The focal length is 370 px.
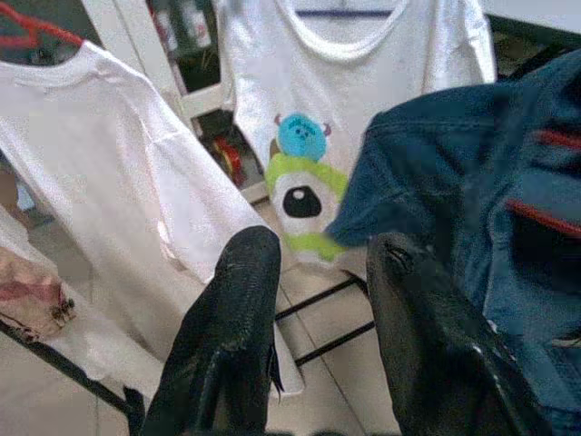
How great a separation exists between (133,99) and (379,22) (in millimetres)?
315

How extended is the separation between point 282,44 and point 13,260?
42.0 cm

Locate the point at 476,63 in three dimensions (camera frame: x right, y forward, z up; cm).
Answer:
(22.0, 44.4, 18.7)

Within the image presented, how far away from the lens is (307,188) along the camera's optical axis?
696mm

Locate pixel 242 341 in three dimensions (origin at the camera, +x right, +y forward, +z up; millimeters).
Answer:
(-9, 62, -21)

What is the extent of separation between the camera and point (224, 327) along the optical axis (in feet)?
0.208

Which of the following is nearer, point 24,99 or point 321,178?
point 24,99

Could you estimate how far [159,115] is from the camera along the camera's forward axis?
353 mm

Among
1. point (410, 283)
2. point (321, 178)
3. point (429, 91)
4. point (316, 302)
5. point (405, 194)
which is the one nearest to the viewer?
point (410, 283)

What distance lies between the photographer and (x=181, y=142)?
0.370m

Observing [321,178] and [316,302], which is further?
[316,302]

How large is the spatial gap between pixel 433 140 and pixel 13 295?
0.388m

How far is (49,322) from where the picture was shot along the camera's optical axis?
364mm

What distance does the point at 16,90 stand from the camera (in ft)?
1.327

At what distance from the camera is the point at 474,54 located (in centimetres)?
43.8

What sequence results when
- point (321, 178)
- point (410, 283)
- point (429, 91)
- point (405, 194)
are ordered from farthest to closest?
point (321, 178)
point (429, 91)
point (405, 194)
point (410, 283)

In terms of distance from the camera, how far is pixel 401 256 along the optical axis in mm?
82

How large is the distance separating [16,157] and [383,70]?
0.509 meters

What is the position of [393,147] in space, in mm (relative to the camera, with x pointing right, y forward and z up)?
(87, 326, 62)

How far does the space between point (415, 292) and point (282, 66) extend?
54.0cm

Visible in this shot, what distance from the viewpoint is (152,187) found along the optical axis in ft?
1.339

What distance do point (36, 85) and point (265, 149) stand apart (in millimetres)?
345

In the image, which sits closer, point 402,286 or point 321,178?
point 402,286
